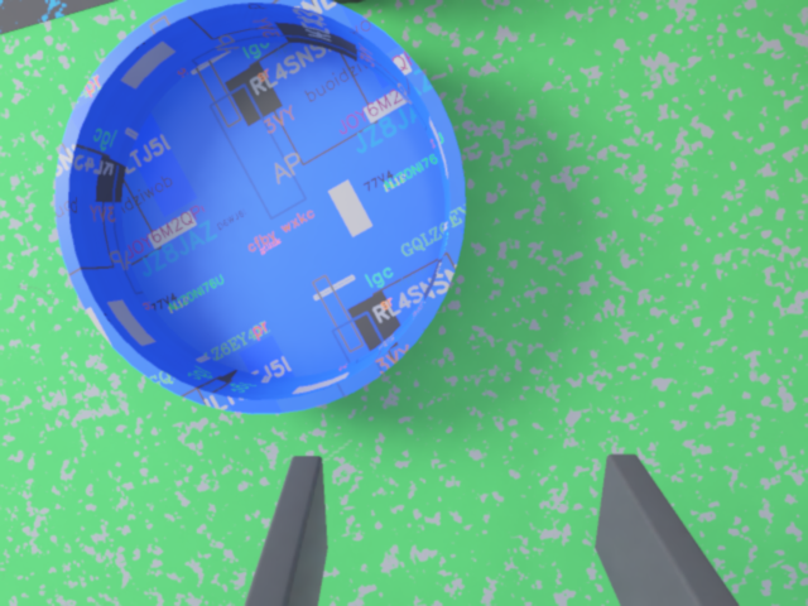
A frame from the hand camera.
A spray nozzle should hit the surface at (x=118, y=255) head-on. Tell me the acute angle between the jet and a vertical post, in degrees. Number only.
82
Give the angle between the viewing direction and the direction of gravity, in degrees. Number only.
7
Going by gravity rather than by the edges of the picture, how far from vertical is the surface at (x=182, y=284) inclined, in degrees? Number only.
90
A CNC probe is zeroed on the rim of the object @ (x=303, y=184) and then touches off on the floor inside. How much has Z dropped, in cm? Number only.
1.7
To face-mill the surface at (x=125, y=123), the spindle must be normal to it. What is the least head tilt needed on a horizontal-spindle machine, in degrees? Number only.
7
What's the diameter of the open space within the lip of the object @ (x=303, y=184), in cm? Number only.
8.3
